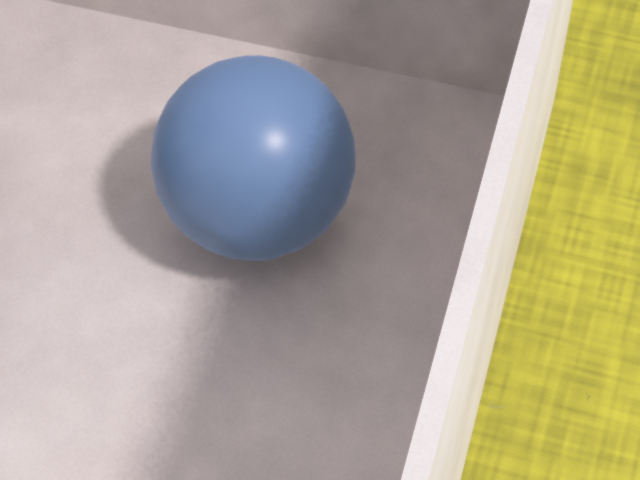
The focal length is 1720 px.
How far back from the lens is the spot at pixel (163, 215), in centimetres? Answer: 58.9 centimeters
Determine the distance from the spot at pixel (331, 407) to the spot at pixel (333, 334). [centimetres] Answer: 2.8 centimeters
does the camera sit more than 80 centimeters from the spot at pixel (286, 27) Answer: No
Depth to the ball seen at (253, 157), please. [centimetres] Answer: 52.9 centimeters
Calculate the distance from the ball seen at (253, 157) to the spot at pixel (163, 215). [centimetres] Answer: 7.1 centimeters
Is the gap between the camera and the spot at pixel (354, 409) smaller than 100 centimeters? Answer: Yes
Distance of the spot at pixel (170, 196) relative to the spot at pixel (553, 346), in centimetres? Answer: 13.4 centimeters
